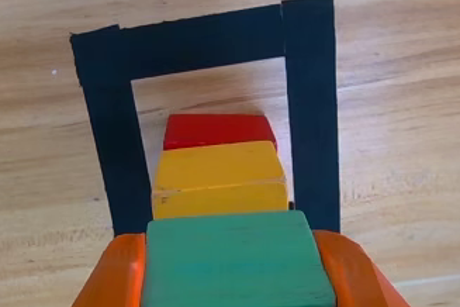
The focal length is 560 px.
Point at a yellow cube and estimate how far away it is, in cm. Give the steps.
Location: (232, 176)
Edges: (155, 183), (283, 175)
Span in the image = √((283 − 155)² + (183 − 175)²) = 128 px
Real span ≈ 3.5 cm
Depth = focal length × real span ÷ span in the image = 560 × 3.5 ÷ 128 = 15.3 cm
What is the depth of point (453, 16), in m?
0.211
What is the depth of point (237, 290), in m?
0.116
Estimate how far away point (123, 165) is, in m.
0.237
